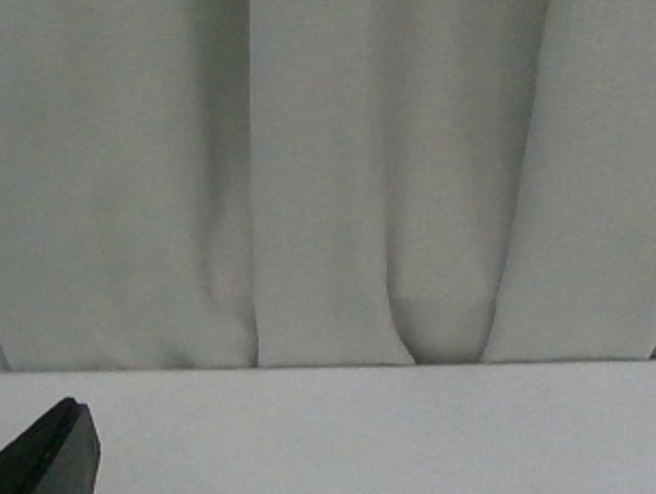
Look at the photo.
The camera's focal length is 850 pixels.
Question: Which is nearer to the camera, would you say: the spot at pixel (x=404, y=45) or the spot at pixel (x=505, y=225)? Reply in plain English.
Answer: The spot at pixel (x=404, y=45) is closest.

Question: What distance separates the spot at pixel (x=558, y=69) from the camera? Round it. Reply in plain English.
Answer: Its depth is about 35 cm.

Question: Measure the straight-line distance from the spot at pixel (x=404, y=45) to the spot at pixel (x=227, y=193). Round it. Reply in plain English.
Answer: Somewhere around 11 cm.

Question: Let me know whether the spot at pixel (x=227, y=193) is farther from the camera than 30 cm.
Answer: Yep.

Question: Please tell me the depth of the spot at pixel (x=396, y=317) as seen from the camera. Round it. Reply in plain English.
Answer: Its depth is about 47 cm.

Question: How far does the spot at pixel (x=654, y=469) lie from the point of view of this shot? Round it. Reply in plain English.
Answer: Around 42 cm.

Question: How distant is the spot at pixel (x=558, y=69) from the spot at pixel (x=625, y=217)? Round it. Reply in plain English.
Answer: About 9 cm, straight-line.

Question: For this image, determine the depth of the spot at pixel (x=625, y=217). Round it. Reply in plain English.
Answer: 40 cm.

